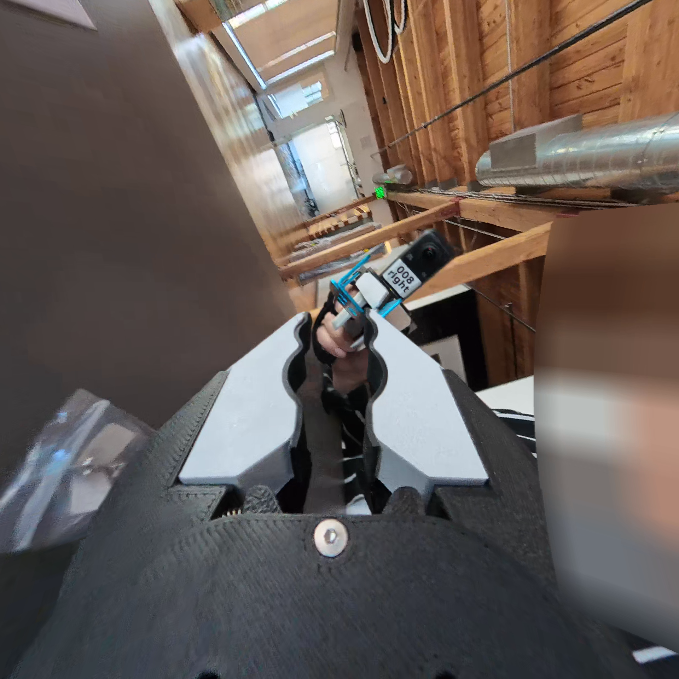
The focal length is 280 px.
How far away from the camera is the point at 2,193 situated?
0.09m

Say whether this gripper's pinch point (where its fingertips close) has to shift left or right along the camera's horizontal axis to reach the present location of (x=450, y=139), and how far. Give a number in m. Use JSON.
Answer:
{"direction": "right", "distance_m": 1.895}

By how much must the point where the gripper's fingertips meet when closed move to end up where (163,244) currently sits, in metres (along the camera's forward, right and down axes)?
(0.015, -0.103, -0.041)

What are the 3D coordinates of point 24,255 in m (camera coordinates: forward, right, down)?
(0.093, -0.103, -0.028)

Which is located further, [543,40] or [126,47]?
[543,40]

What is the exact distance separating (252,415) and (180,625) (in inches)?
1.69

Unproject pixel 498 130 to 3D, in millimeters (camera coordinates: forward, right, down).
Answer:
(3652, 2033, -2681)

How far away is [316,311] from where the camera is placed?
412.4 cm

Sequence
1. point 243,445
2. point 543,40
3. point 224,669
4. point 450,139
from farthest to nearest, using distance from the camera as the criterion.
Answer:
point 450,139 > point 543,40 > point 243,445 > point 224,669

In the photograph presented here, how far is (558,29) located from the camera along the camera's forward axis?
2431 mm

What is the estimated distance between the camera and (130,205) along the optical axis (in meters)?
0.15

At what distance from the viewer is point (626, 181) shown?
5.315 feet

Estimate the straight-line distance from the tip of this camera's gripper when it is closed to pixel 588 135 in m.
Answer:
2.63

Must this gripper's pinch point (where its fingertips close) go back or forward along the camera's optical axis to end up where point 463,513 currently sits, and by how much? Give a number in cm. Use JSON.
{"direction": "back", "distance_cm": 9.6}

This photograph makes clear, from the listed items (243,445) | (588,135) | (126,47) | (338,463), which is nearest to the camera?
(243,445)

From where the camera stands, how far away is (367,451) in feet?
0.25

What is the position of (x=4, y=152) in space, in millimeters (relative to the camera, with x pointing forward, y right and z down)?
(98, -115, -64)

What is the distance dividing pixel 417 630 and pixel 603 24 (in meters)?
2.72

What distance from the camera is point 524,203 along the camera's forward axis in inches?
113.67

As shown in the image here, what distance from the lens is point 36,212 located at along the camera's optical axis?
0.334ft

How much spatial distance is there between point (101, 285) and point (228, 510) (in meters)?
0.11

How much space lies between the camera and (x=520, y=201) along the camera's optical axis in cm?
296.2

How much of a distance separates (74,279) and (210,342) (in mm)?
79

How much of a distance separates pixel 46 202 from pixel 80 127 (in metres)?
0.06

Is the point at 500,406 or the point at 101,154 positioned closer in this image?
the point at 101,154

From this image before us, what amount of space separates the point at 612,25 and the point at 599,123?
0.59 meters

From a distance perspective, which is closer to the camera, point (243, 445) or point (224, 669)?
point (224, 669)
